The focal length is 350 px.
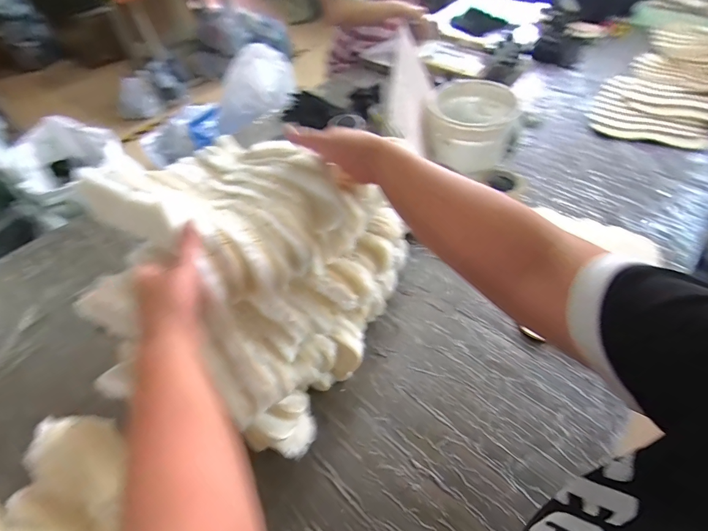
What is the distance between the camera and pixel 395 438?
1.886 ft

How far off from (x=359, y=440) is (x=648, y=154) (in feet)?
3.525

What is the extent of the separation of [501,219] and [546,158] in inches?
33.94

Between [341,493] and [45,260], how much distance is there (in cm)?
85.1

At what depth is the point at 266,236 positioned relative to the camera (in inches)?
15.48

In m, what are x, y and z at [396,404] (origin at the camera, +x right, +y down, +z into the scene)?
(0.073, 0.240, 0.609)

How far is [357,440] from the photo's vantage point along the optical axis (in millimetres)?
576

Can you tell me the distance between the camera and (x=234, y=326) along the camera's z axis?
43.9 centimetres

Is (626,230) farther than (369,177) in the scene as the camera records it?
Yes

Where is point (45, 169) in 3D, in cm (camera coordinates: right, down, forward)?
(-109.5, -34.0, 125.0)

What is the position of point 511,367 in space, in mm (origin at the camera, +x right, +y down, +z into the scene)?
(285, 186, 639)

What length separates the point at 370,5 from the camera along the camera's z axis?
4.270ft

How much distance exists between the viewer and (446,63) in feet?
4.475

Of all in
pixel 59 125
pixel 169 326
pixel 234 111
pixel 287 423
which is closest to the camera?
pixel 169 326

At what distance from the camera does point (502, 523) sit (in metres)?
0.494

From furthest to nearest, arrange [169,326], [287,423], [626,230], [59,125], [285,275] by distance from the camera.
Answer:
[59,125]
[626,230]
[287,423]
[285,275]
[169,326]

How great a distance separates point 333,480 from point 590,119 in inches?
47.32

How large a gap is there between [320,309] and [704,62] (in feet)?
4.865

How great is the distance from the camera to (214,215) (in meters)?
0.406

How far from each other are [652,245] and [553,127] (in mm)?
495

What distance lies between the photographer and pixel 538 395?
60.5 cm

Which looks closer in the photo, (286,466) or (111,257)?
(286,466)
